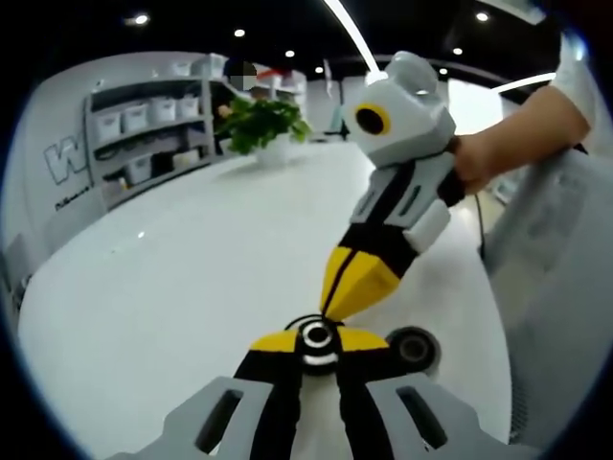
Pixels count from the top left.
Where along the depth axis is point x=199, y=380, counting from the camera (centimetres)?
Point x=199, y=380 sits about 10.2cm away.

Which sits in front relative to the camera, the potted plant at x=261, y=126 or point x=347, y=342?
Point x=347, y=342 is in front.

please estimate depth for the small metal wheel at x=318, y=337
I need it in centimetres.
Approximately 12.0cm.

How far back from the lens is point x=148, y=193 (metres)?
Maybe 0.700m.

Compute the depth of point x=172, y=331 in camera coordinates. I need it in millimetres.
139mm from the camera.

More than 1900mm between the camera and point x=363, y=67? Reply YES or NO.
YES

